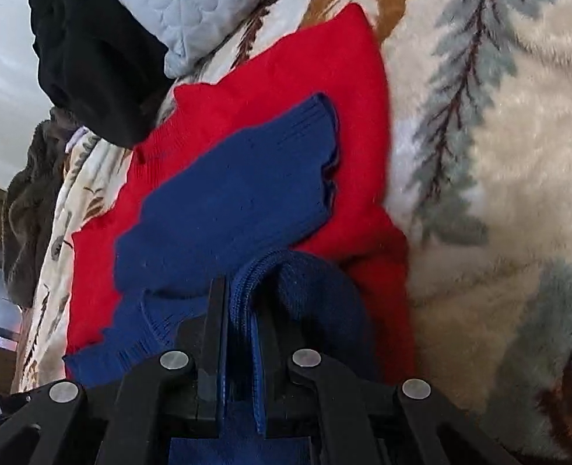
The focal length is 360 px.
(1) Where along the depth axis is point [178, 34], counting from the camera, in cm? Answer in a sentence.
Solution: Point [178, 34] appears at a camera distance of 33.6 cm.
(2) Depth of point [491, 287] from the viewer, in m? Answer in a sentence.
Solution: In camera coordinates, point [491, 287] has a depth of 0.107 m.
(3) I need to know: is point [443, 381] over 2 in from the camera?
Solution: yep
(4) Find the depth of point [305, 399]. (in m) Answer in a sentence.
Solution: Along the camera's viewing axis, point [305, 399] is 0.072 m out.
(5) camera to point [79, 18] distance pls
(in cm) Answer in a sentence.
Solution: Point [79, 18] sits 34.6 cm from the camera.
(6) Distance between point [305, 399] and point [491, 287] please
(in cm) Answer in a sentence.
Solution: As the crow flies, point [305, 399] to point [491, 287] is 7.6 cm.
